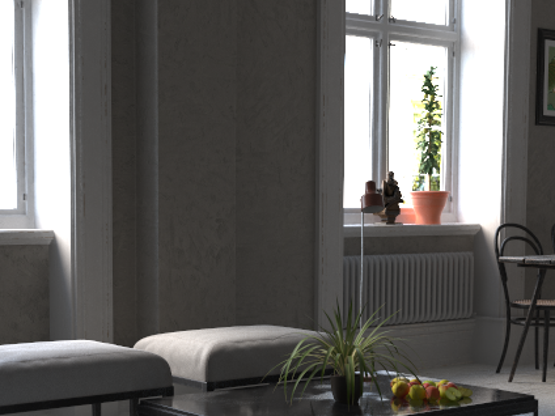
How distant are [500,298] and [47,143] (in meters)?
3.24

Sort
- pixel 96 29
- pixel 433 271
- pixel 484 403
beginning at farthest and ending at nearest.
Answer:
pixel 433 271 > pixel 96 29 > pixel 484 403

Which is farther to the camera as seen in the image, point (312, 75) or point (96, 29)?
point (312, 75)

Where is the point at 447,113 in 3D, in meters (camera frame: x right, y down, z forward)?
(1.10, -0.61, 7.67)

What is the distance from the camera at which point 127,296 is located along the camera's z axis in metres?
5.66

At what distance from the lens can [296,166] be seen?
6339 mm

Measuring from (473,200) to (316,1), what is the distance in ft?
6.25

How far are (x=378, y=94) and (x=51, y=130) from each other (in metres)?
2.42

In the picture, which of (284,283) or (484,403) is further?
(284,283)

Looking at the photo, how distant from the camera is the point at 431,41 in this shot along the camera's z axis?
756 centimetres

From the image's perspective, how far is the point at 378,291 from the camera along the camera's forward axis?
6.90 meters

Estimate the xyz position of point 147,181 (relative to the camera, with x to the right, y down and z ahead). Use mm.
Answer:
(-629, -128, 5604)

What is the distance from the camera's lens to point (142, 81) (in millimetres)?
5637

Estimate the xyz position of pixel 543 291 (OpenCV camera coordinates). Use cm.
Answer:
(176, 55, 770)

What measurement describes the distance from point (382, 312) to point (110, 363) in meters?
2.87

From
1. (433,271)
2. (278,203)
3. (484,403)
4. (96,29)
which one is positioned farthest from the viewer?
(433,271)

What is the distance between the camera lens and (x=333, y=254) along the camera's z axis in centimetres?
648

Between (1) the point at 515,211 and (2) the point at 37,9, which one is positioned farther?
(1) the point at 515,211

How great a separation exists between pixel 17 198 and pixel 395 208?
8.03 ft

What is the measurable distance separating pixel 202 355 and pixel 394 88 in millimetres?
8078

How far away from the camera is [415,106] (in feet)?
41.3

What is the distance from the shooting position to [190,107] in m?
5.65

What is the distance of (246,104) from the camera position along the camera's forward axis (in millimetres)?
6122
